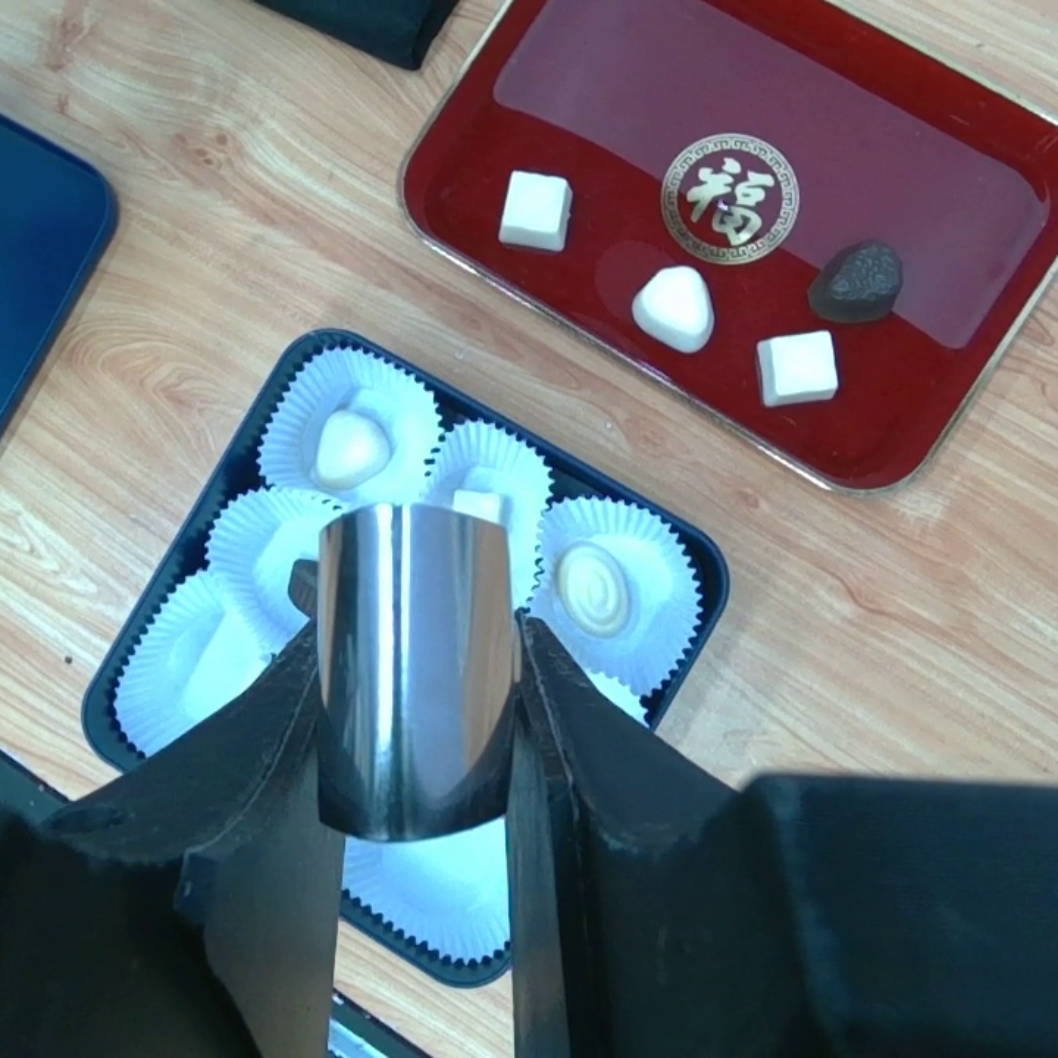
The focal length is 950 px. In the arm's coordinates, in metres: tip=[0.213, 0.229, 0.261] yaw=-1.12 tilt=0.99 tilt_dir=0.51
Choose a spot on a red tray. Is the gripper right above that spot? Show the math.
Red tray: at (619, 93)
Where the gripper would land: (417, 634)
Error right in the image ~ 0.060 m
Error up in the image ~ 0.223 m
Image right, in the arm's axes = (cos(yaw), sin(yaw)) = (cos(-1.12), sin(-1.12)) = (0.436, -0.900)
Image up, in the arm's axes = (-sin(yaw), cos(yaw)) = (0.900, 0.436)
Move = error right * image right + error up * image up = 0.060 * (0.436, -0.900) + 0.223 * (0.900, 0.436) = (0.227, 0.043) m
Goal = tip + move = (0.213, 0.229) + (0.227, 0.043) = (0.440, 0.272) m
Length of the move = sqrt(0.227**2 + 0.043**2) = 0.231 m
Lined up (within 0.02 m)? 0.231 >= 0.02, so no
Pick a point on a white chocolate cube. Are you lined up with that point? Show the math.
White chocolate cube: at (534, 218)
Where the gripper would land: (417, 634)
Error right in the image ~ 0.023 m
Error up in the image ~ 0.164 m
Image right, in the arm's axes = (cos(yaw), sin(yaw)) = (cos(-1.12), sin(-1.12)) = (0.436, -0.900)
Image up, in the arm's axes = (-sin(yaw), cos(yaw)) = (0.900, 0.436)
Move = error right * image right + error up * image up = 0.023 * (0.436, -0.900) + 0.164 * (0.900, 0.436) = (0.158, 0.051) m
Goal = tip + move = (0.213, 0.229) + (0.158, 0.051) = (0.371, 0.280) m
Length of the move = sqrt(0.158**2 + 0.051**2) = 0.166 m
Lined up (within 0.02 m)? 0.166 >= 0.02, so no
